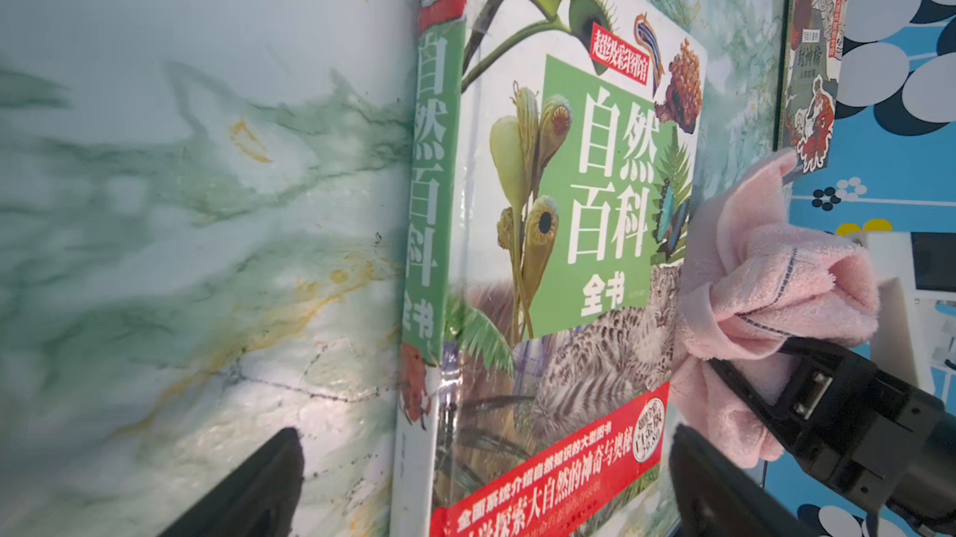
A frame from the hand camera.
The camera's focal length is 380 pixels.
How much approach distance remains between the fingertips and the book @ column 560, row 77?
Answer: Roughly 3.6 inches
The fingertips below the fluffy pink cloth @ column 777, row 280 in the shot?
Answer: Yes
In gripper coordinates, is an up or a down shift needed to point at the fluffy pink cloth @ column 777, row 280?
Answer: Down
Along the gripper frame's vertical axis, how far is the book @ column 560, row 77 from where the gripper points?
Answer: Up by 2.9 inches
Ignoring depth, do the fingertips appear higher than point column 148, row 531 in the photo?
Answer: Yes
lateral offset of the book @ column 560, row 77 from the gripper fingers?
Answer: Right by 1.2 inches
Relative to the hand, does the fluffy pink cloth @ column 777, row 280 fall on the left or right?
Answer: Right
